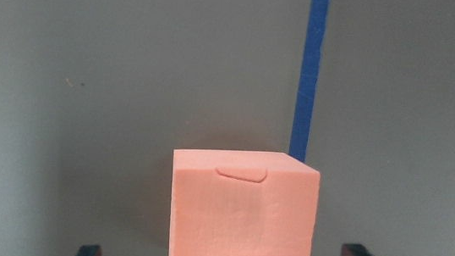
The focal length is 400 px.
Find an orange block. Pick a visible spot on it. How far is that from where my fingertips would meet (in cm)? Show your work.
Where the fingertips would meet: at (219, 255), depth ≈ 15.9 cm
Orange block: at (243, 206), depth ≈ 16.5 cm
Ahead = object depth - fingertip depth = 16.5 - 15.9 = 0.6 cm
Right of the fingertips ≈ 1.0 cm
Down from the fingertips ≈ -1.9 cm
Total distance = sqrt(ahead^2 + right^2 + down^2) = sqrt(0.6^2 + 1.0^2 + (-1.9)^2) = 2.2 cm
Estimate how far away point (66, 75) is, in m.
0.212
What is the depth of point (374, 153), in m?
0.225
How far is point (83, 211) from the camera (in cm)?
22.5
